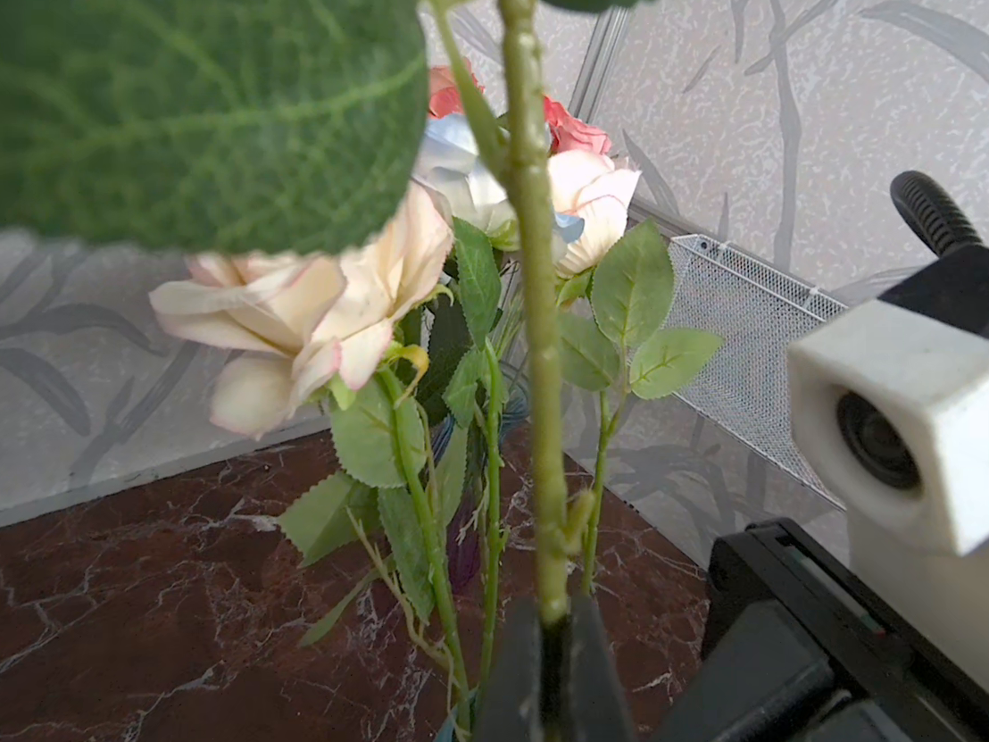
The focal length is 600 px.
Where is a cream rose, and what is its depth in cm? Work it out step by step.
Location: (312, 312)
Edges: (224, 347), (452, 240)
Span in the image = sqrt((452 - 224)**2 + (347 - 240)**2) = 252 px
True span ~ 6.5 cm
Depth = focal length * true span / span in the image = 600 * 6.5 / 252 = 15.5 cm
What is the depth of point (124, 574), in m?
0.530
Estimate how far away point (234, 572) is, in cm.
56.7
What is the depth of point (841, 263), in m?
0.769
